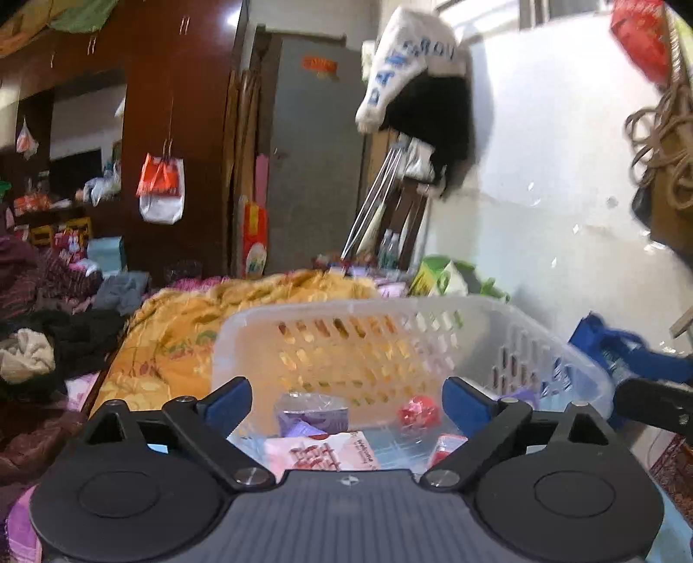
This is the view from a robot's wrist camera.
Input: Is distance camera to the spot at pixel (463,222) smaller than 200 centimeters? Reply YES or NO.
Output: YES
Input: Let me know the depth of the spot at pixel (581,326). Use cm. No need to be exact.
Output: ~60 centimeters
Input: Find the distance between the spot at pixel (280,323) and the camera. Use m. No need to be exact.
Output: ~0.27 meters
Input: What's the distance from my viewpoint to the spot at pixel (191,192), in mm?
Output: ~1926 millimeters
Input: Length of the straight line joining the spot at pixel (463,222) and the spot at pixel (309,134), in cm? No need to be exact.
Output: ~161 centimeters
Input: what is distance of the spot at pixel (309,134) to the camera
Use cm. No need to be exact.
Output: ~223 centimeters
